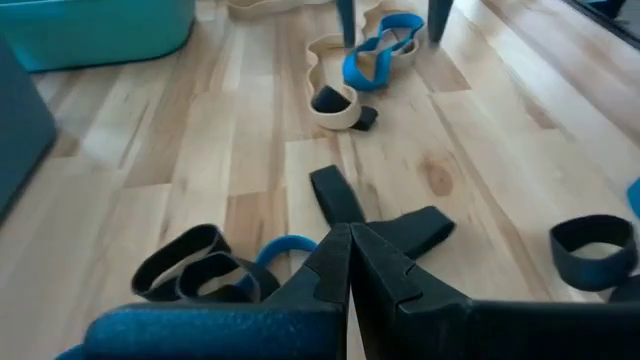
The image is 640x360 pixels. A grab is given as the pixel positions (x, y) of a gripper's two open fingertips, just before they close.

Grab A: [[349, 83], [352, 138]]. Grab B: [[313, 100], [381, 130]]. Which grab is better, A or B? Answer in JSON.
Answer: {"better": "B", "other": "blocked"}

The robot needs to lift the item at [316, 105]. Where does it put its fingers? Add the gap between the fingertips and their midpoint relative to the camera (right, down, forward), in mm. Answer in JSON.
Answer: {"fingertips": [[298, 113], [389, 111]], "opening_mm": 77, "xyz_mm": [18, -60, 275]}

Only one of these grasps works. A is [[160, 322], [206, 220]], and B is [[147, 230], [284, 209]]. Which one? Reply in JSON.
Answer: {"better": "A", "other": "misses"}

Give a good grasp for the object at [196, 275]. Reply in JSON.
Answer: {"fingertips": [[195, 328], [231, 220]]}

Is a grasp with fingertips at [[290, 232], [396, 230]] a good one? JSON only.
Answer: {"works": false, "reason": "slips"}

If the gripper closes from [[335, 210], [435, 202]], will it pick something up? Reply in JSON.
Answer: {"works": false, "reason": "finger_hits_object"}

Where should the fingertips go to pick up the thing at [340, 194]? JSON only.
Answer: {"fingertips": [[304, 212], [366, 192]]}

